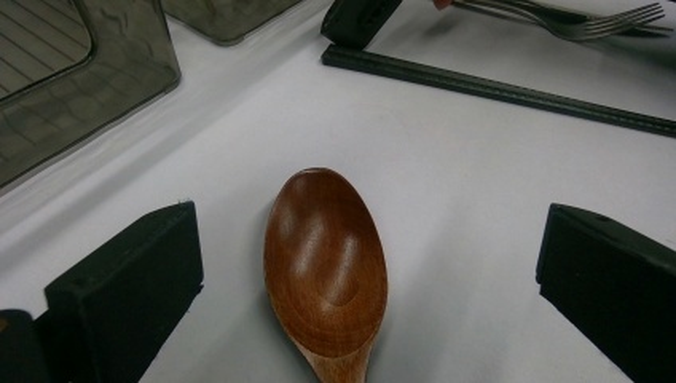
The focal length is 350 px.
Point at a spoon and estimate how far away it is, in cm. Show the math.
Location: (324, 259)
Opposite edges: (265, 276), (385, 276)
Span in the image = 385 − 265 = 120 px
Actual span ≈ 4.1 cm
Depth = focal length × actual span / span in the image = 350 × 4.1 / 120 = 12.0 cm
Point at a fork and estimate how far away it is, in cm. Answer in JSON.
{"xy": [600, 27], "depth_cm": 23.5}
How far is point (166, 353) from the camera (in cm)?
10.9
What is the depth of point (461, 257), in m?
0.139
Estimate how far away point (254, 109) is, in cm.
17.3
